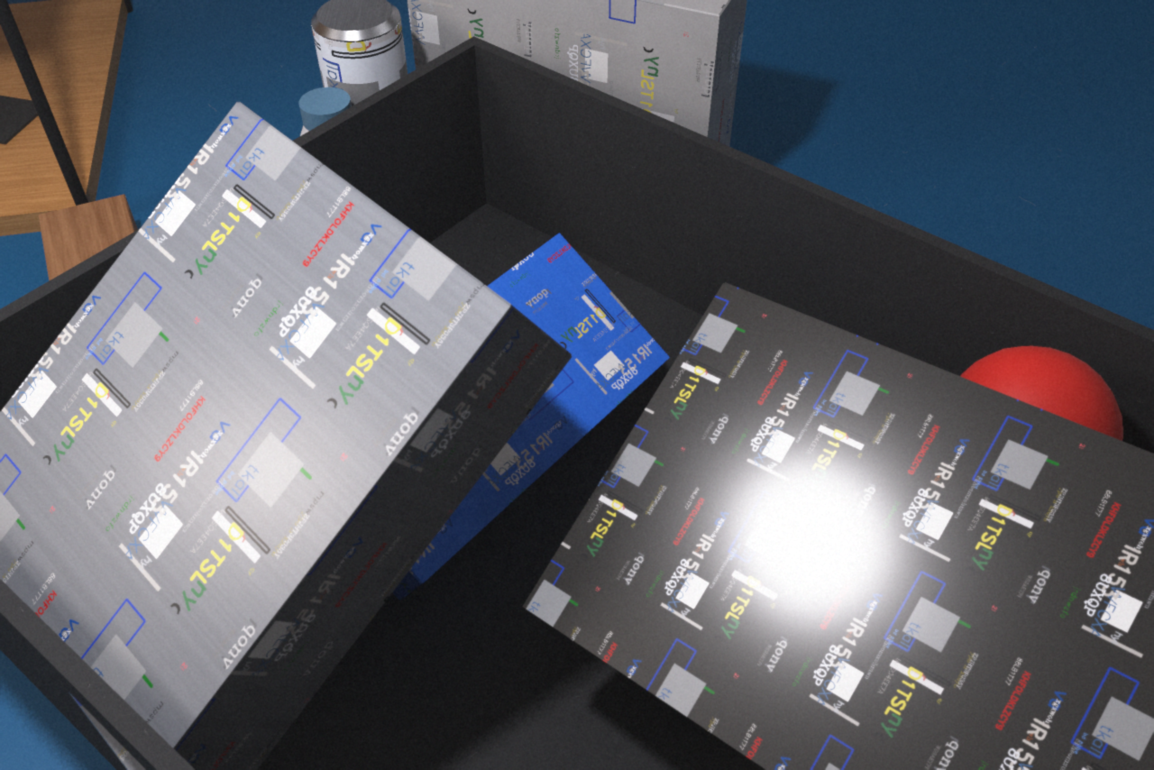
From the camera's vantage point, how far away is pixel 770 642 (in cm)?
38.4

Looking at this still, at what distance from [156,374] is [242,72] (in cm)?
51.4

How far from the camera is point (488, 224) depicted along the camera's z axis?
71.8cm

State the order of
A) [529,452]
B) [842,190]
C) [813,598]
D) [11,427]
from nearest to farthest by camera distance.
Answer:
1. [813,598]
2. [11,427]
3. [529,452]
4. [842,190]

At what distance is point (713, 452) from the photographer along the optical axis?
0.422m

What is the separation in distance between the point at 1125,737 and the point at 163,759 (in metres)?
0.299

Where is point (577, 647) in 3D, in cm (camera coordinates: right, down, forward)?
(0.0, 12.2, 50.2)

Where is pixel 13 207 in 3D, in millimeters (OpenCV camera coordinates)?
(-370, -116, 711)

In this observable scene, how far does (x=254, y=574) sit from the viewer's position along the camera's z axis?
37.4 centimetres

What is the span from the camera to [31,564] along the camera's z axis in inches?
16.16

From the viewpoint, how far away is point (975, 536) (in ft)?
1.218

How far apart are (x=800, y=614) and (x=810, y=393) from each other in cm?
8.5

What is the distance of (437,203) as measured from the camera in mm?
692

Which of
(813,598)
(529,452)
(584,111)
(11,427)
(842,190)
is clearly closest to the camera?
(813,598)

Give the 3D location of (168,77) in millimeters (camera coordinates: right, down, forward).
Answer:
(-321, -242, 851)

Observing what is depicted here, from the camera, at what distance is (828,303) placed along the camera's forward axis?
1.919 feet

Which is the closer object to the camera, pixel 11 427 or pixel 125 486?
pixel 125 486

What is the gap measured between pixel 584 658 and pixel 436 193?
325 mm

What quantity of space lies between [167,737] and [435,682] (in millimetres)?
144

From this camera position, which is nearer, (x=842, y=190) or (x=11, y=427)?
(x=11, y=427)

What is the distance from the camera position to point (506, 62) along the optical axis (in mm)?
640

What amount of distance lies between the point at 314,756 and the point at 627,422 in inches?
9.38
